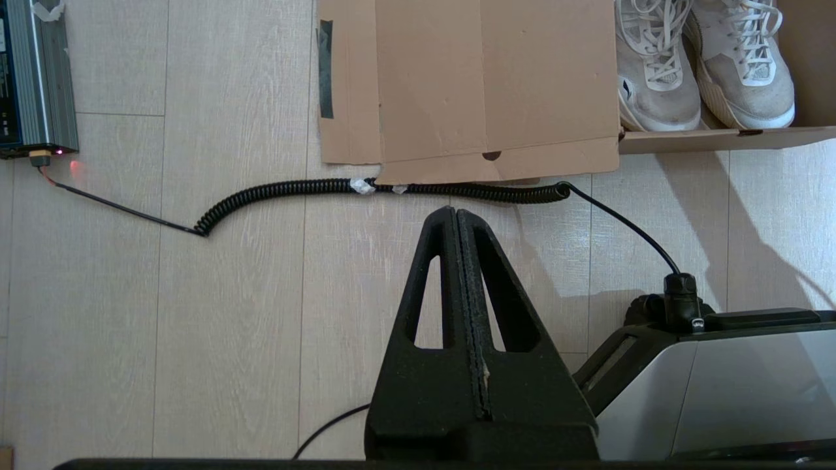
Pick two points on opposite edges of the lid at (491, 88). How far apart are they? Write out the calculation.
Physical size ≈ 39.5 cm
Edge pixels: (320, 93), (616, 86)
Apparent size = √((616 - 320)² + (93 - 86)²) = 296 px
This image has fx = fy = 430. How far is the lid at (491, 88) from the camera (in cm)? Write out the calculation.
Depth = focal length × physical size / apparent size = 430 × 39.5 / 296 = 57.4 cm
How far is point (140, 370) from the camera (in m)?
0.614
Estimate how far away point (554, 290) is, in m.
0.616
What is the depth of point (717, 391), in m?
0.399
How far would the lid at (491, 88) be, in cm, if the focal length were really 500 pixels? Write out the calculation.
Depth = focal length × physical size / apparent size = 500 × 39.5 / 296 = 66.7 cm
